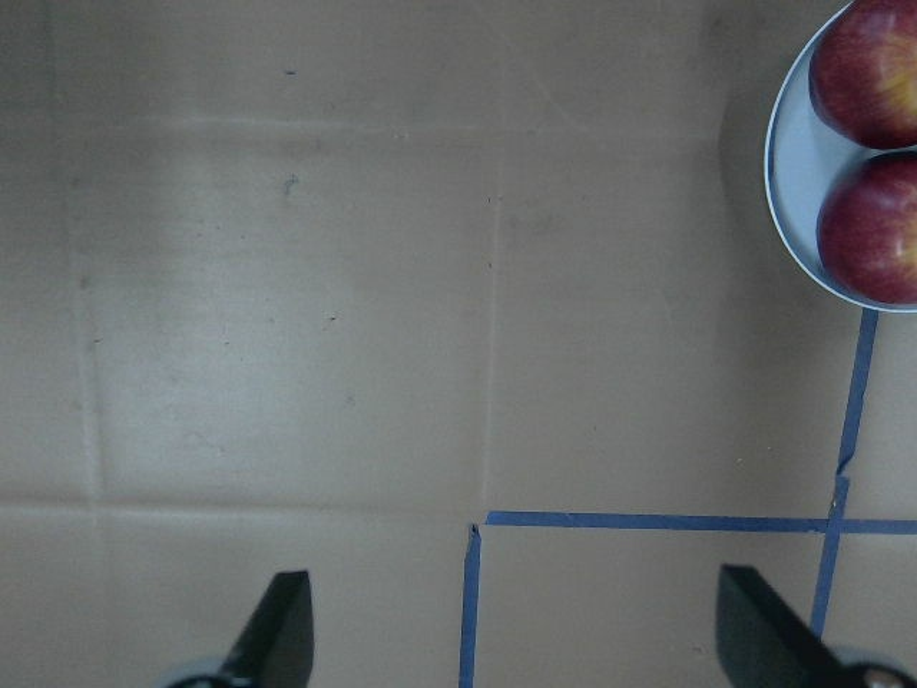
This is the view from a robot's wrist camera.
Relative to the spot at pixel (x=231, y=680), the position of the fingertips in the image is higher.
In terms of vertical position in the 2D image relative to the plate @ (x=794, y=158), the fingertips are further down.
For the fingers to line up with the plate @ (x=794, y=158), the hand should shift 17.7 centimetres to the right.
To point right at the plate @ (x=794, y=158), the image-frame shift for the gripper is up.
